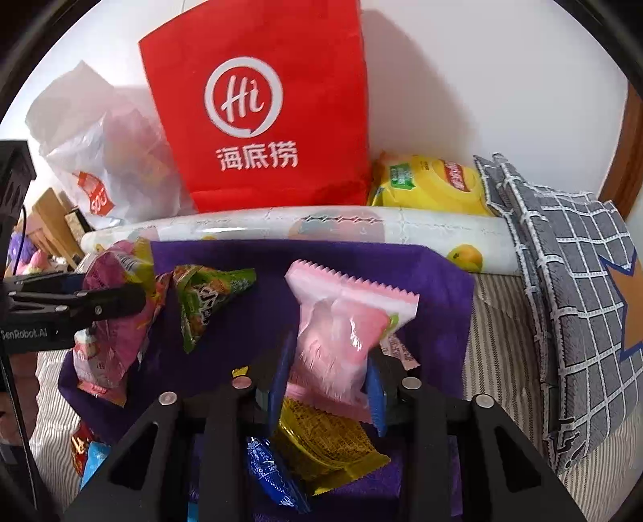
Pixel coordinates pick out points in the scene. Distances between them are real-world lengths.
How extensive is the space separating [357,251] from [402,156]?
0.542ft

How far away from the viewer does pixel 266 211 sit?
0.229m

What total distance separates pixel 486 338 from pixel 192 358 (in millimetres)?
244

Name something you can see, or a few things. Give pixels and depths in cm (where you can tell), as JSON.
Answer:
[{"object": "pale pink snack packet", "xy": [342, 325], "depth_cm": 9.7}, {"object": "grey checked cushion", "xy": [571, 281]}, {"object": "green packet", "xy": [209, 297], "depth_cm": 17.3}, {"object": "yellow packet", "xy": [326, 442], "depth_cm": 9.2}, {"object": "red paper bag", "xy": [261, 109], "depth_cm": 18.2}, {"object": "rolled printed sheet", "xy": [302, 229], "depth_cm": 21.3}]

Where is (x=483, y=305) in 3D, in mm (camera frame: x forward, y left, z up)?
(190, -140, -29)

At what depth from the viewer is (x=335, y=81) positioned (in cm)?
15.2

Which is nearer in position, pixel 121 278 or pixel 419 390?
pixel 419 390

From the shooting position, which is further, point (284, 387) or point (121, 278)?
point (121, 278)

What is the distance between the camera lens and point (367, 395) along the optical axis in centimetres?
9.7

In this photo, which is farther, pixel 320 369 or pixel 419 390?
pixel 320 369

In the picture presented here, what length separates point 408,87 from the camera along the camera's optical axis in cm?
22.6

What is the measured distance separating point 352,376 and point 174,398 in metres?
0.069

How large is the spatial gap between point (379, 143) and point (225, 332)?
0.952 ft

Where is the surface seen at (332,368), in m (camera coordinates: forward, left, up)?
(0.097, -0.002, -0.039)

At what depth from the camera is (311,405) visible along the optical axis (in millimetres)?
102

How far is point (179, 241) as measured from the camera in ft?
0.751

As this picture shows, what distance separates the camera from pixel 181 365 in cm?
16.9

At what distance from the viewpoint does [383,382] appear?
0.253 feet
